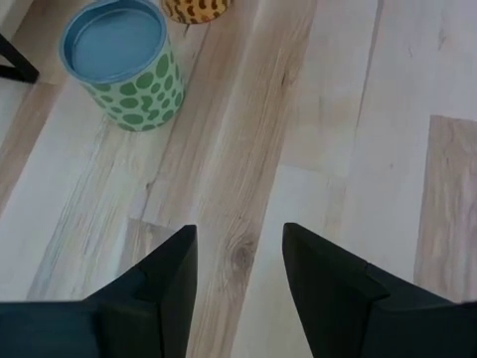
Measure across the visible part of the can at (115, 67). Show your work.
True size ≈ 5.5 cm
Endpoints: (79, 79), (171, 50)
Size in the image = √((171 - 79)² + (79 - 50)²) = 96 px
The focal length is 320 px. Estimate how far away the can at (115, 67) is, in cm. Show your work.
Distance = focal length · true size / size in the image = 320 · 5.5 / 96 = 18.3 cm
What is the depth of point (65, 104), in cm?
24.6
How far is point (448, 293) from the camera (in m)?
0.17
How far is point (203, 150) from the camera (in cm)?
22.0
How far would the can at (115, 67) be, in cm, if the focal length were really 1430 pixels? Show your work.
Distance = focal length · true size / size in the image = 1430 · 5.5 / 96 = 81.9 cm
